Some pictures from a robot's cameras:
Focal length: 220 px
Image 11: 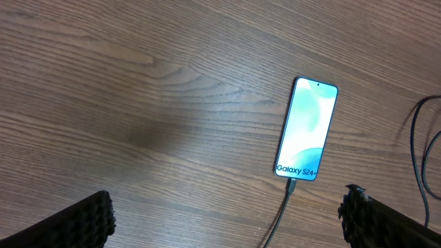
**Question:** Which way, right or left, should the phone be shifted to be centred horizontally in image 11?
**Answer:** left

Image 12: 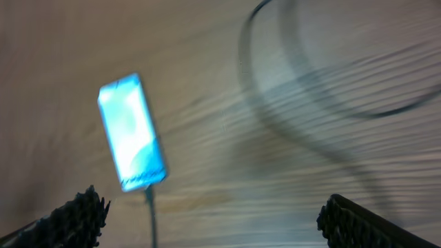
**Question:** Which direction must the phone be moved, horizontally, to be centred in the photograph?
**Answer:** right

